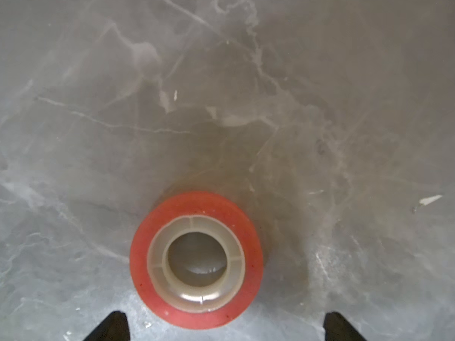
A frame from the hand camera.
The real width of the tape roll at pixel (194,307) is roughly 5.6 cm.
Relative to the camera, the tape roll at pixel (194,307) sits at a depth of 10.9 cm.
